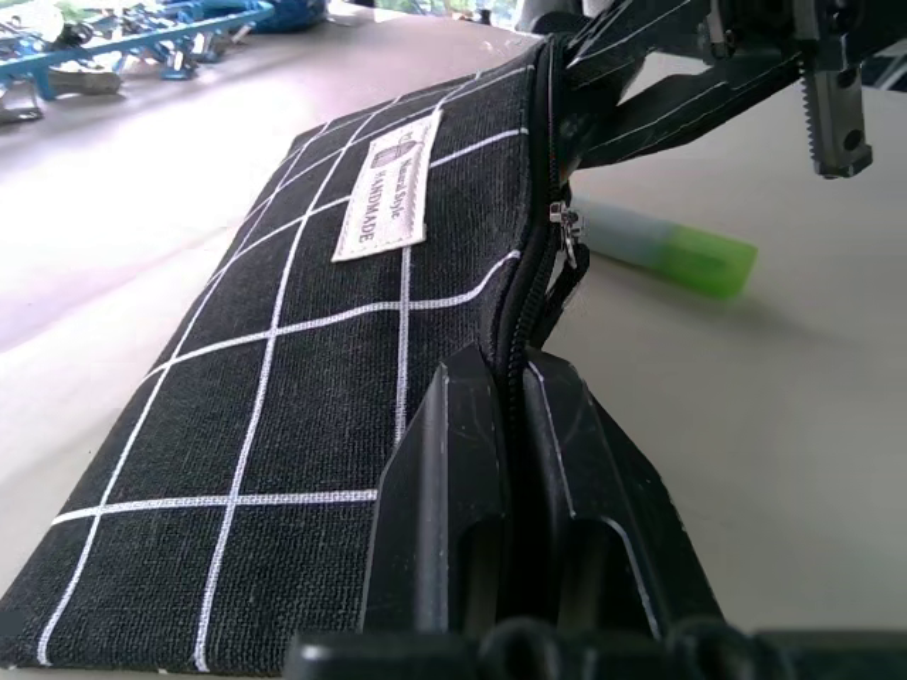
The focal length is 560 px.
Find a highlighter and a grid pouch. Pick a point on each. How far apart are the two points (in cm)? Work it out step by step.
Highlighter: at (666, 254), depth ≈ 22.5 cm
Grid pouch: at (285, 411), depth ≈ 12.2 cm
Gap across the image ≈ 13.3 cm
Depth gap = 22.5 - 12.2 = 10.3 cm
Distance = √(gap across the image² + depth gap²) = √(13.3² + 10.3²) = 16.8 cm
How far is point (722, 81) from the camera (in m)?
0.156
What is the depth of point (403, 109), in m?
0.201
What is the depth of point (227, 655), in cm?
9.5
